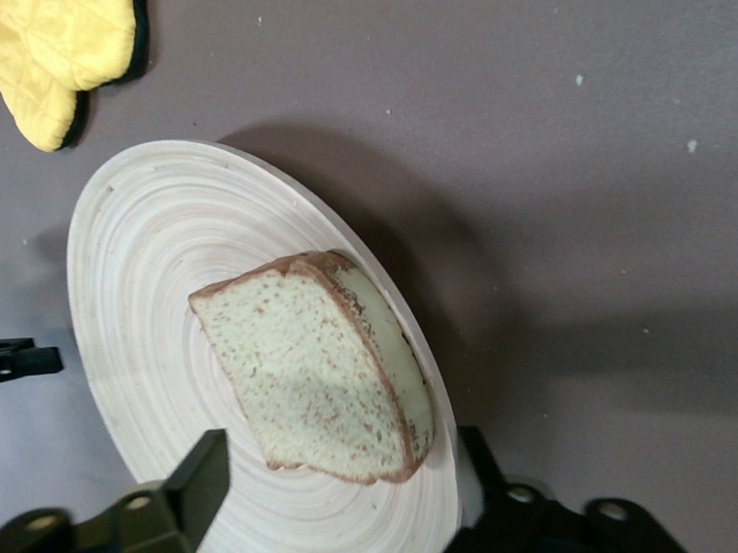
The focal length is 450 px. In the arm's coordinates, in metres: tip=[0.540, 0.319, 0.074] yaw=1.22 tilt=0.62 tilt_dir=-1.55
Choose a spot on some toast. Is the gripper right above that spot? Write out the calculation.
Toast: at (310, 373)
Where the gripper would land: (370, 414)
Gap right in the picture ≈ -0.031 m
Gap up in the picture ≈ 0.009 m
Picture right, in the arm's axes = (cos(yaw), sin(yaw)) = (cos(1.22), sin(1.22)) = (0.344, 0.939)
Picture up, in the arm's axes = (-sin(yaw), cos(yaw)) = (-0.939, 0.344)
Move = gap right × picture right + gap up × picture up = -0.031 × (0.344, 0.939) + 0.009 × (-0.939, 0.344) = (-0.019, -0.026) m
Target = tip + move = (0.540, 0.319) + (-0.019, -0.026) = (0.521, 0.293) m
Length of the move = √((-0.019)² + (-0.026)²) = 0.032 m
Lined up (within 0.02 m)? 0.032 ≥ 0.02, so no
